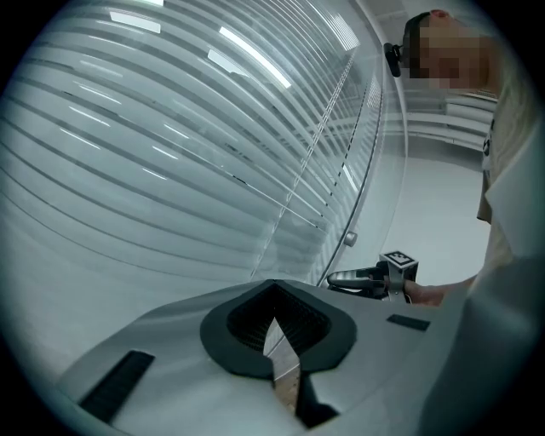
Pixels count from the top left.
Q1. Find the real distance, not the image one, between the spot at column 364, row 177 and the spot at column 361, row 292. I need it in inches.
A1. 10.0

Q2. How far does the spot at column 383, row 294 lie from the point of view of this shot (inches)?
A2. 6.4

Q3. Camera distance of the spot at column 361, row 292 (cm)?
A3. 18.3

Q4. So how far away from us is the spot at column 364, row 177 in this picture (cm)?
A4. 26.8

